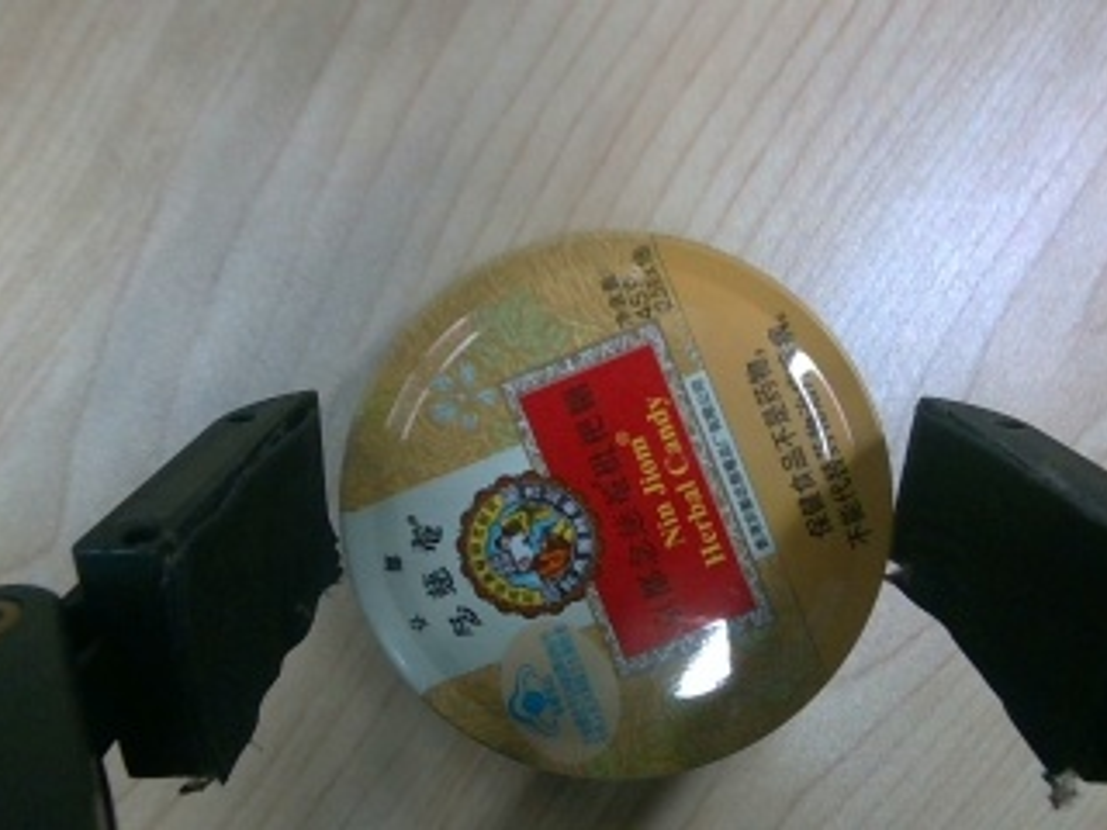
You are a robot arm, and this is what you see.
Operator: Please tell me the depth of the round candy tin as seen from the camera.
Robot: 3.2 inches
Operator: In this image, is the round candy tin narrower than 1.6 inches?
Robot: no
